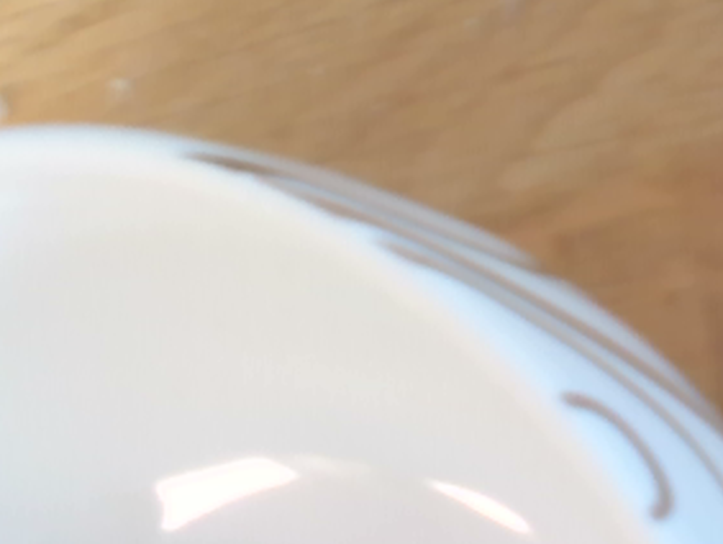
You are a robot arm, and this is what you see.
[request] camera to the spot at (460,83) distance pls
[reply] Roughly 17.7 cm
[request] Depth to the spot at (593,6), please.
[reply] Roughly 16.8 cm
[request] Tell me which of the spot at (473,201) and the spot at (73,78) sits nearer to the lens.
[reply] The spot at (473,201)
